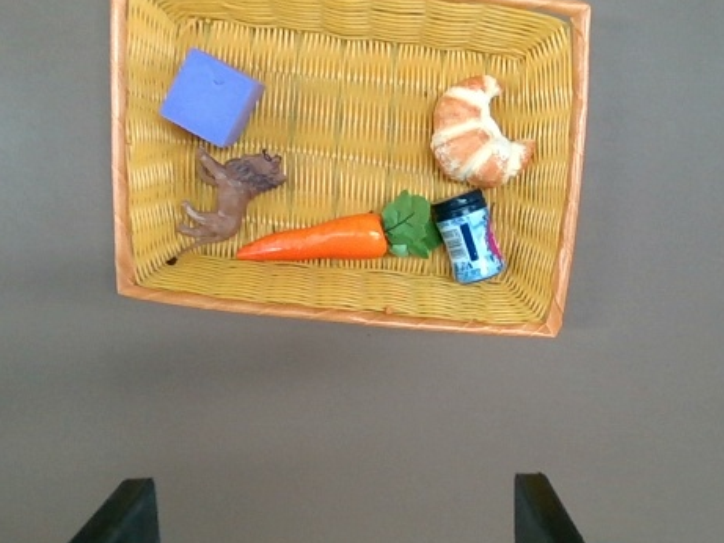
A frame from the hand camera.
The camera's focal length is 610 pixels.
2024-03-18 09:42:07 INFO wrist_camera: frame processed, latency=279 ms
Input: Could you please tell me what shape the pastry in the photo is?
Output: A curved crescent
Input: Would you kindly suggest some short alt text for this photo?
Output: Assorted small items in a wicker basket
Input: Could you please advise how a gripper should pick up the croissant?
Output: Gently, without squeezing it hard
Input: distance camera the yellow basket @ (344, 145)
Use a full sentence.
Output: Relative to the camera, the yellow basket @ (344, 145) sits at a depth of 57.1 centimetres.
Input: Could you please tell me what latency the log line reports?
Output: The log line reports a latency of 279 ms.
